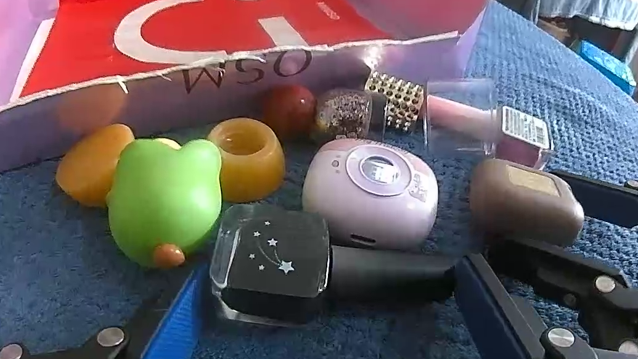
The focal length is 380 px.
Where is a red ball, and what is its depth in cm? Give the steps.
Pixel: (291, 111)
Edge pixels: (289, 85), (289, 140)
Apparent size = 140 − 85 = 55 px
Actual size ≈ 2.6 cm
Distance = focal length × actual size / apparent size = 380 × 2.6 / 55 = 18.0 cm
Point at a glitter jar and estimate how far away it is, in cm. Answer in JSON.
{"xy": [346, 114], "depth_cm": 16.6}
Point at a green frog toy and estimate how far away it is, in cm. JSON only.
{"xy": [164, 200], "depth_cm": 10.3}
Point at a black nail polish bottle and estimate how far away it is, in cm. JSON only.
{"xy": [275, 265], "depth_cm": 10.7}
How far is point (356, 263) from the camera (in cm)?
11.5
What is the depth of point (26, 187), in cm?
13.1
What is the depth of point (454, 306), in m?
0.128
